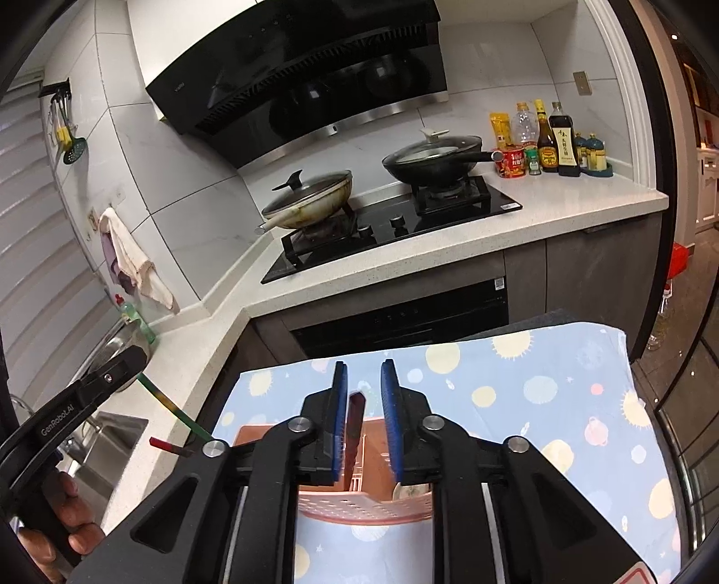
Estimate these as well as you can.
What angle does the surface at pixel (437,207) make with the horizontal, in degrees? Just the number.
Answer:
11
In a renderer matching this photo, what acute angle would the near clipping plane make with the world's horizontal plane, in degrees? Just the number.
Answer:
60
